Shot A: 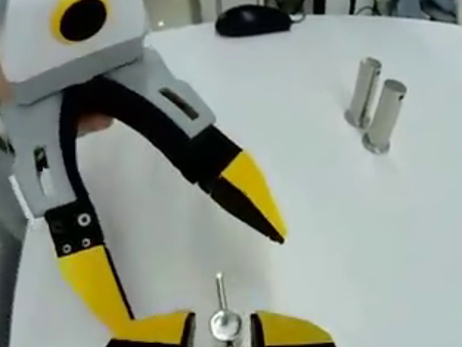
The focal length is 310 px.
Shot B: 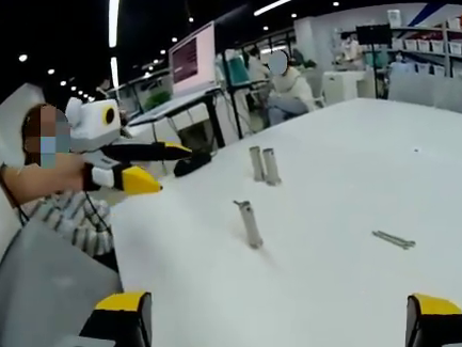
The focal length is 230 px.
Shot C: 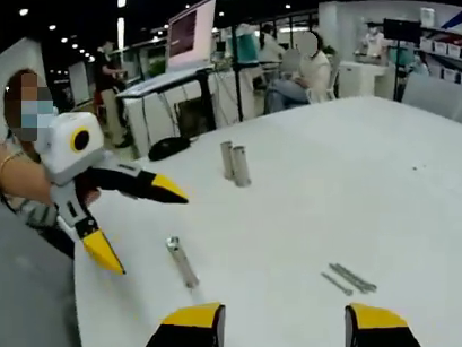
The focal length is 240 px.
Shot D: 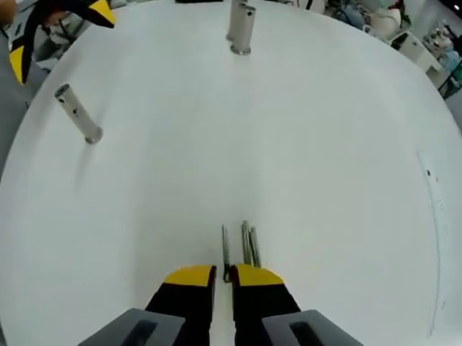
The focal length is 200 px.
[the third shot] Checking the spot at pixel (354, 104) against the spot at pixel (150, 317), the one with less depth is the spot at pixel (150, 317).
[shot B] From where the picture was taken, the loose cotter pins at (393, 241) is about 0.203 m away.
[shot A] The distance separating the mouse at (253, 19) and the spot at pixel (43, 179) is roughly 0.368 m.
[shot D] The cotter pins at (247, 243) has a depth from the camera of 0.128 m.
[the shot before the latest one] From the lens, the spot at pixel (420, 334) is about 0.124 m away.
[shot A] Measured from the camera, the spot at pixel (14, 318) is 0.168 m away.
